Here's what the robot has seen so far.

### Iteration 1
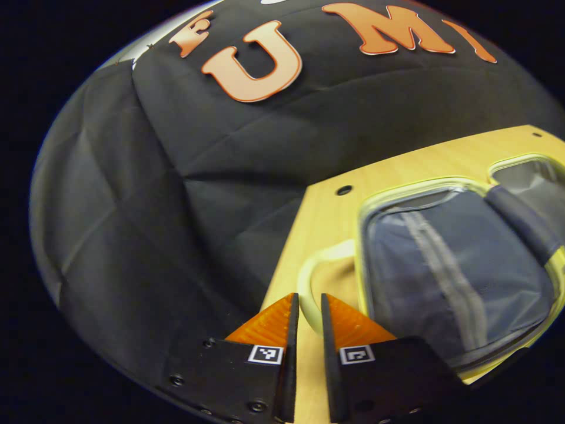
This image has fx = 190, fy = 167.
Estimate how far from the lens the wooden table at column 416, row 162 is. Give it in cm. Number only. 43.5
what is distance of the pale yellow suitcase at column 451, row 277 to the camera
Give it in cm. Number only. 13.5
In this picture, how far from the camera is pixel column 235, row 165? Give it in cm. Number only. 64.3
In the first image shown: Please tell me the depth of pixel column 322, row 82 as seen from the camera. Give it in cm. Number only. 41.0
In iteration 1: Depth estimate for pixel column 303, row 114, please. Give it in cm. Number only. 50.0

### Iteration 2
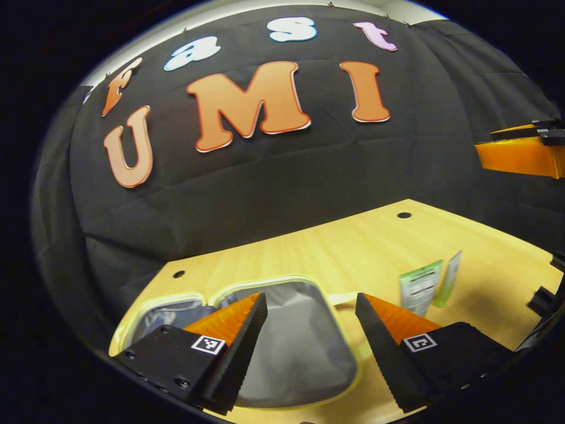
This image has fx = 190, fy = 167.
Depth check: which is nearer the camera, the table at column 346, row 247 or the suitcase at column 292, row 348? suitcase
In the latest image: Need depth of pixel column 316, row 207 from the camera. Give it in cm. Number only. 67.1
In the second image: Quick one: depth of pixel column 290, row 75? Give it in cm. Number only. 47.7

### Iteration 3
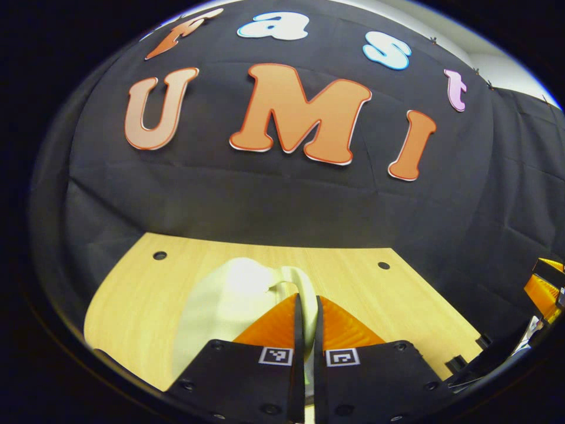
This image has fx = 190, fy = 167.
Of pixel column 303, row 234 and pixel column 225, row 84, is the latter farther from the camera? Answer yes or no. no
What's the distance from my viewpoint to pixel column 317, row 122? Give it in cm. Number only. 48.7
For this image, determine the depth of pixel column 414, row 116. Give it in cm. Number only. 47.9
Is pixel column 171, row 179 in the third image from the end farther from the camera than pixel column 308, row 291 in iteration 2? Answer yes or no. yes
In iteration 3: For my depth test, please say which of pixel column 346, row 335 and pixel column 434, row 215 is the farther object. pixel column 434, row 215
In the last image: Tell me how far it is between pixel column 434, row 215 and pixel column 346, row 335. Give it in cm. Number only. 79.7
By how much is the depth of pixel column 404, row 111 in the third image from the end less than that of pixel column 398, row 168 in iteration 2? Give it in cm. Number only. 18.6
